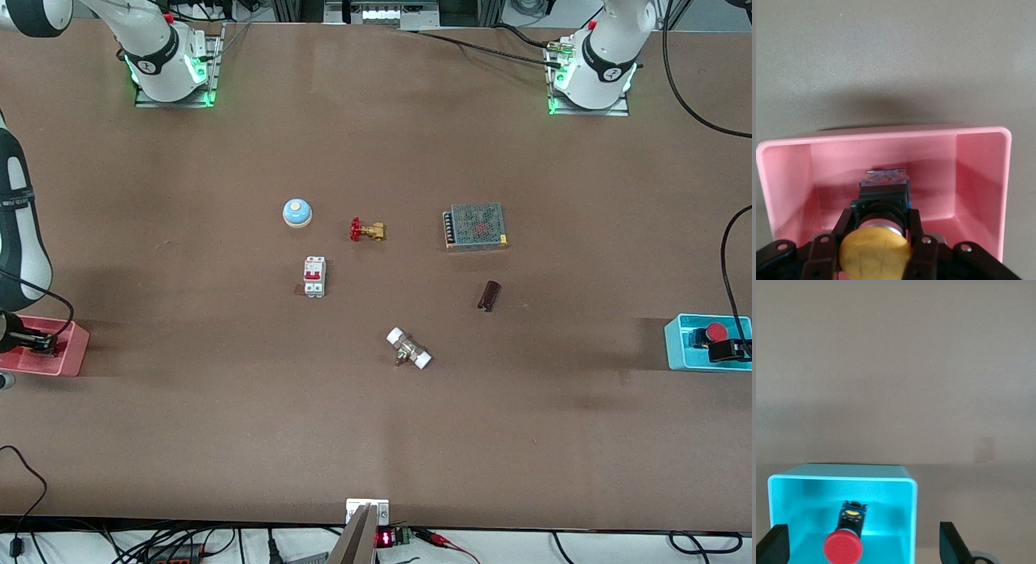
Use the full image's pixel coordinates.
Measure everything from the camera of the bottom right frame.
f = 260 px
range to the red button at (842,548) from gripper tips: 4 inches
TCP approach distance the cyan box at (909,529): 4 inches
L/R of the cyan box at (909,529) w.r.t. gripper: Right
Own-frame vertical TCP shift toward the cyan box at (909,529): Down
